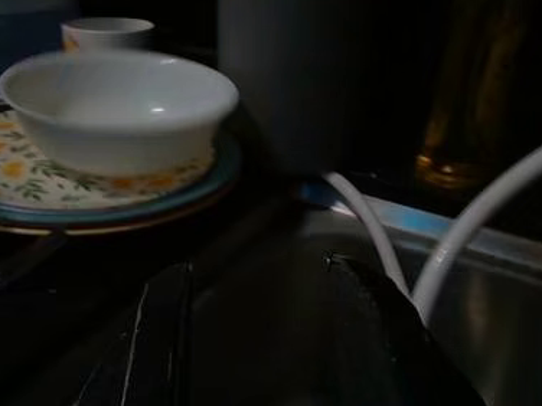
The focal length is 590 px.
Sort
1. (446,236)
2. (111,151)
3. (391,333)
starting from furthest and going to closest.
(111,151), (446,236), (391,333)

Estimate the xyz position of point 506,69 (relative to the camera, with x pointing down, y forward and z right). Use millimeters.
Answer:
(-91, 409, 159)

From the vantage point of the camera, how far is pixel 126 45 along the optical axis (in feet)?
1.659

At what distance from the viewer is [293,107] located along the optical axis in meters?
0.423

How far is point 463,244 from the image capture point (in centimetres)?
29.3

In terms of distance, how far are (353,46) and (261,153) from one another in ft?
0.330

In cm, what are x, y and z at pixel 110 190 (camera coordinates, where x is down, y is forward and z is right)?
(-0.8, 35.3, -10.0)

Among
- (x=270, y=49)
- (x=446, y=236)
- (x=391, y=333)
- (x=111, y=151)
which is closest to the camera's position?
(x=391, y=333)

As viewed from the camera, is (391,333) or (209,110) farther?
(209,110)

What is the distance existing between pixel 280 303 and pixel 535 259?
0.572ft

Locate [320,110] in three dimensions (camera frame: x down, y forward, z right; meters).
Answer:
(-0.068, 0.426, 0.035)

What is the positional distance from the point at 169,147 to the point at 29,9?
262 mm

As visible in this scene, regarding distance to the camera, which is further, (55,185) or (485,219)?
(55,185)

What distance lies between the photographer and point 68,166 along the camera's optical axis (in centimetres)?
36.2

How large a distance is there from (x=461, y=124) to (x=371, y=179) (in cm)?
7.4

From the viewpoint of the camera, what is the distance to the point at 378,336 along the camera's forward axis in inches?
3.38

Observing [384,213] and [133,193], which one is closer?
[133,193]

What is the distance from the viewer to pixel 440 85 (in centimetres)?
42.2

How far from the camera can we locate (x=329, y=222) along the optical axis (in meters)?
0.443

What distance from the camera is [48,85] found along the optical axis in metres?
0.413

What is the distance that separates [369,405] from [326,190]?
1.223 feet

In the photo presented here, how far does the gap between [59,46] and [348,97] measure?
302 mm

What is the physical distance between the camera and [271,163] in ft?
1.448
